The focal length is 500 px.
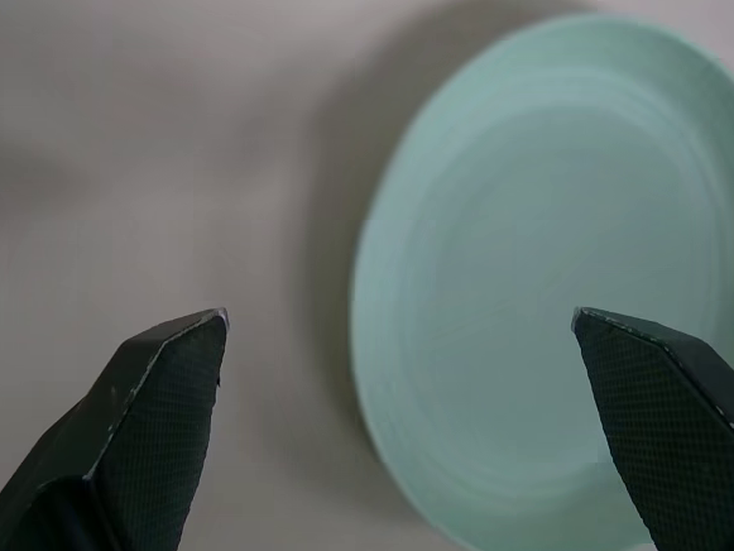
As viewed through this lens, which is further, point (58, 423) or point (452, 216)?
point (452, 216)

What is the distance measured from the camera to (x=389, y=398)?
0.555 ft

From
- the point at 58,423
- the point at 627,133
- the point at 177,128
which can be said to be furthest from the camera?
the point at 627,133

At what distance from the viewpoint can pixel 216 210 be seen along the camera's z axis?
150 mm

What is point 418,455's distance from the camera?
174 millimetres

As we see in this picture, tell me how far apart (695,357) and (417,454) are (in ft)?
0.384

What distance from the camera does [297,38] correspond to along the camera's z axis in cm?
15.3

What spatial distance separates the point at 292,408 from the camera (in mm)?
159

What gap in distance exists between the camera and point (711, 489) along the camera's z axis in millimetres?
64

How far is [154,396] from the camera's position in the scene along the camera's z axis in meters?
0.069

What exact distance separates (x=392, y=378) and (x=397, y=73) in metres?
0.101

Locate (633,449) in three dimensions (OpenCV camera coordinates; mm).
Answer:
(44, 29, 83)

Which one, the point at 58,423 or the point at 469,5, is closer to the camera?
the point at 58,423

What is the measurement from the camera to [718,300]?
0.219 meters

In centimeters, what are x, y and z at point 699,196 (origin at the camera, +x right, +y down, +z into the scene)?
(13.8, -3.3, 21.0)

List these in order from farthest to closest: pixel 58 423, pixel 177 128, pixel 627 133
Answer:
pixel 627 133
pixel 177 128
pixel 58 423

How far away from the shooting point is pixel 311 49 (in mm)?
154

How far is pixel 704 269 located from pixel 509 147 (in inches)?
4.27

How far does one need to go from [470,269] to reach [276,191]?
0.073 m

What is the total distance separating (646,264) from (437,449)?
0.113 metres

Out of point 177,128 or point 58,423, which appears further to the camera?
point 177,128

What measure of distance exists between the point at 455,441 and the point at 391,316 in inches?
2.10

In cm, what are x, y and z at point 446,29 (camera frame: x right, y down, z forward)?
(2.7, -8.3, 17.0)
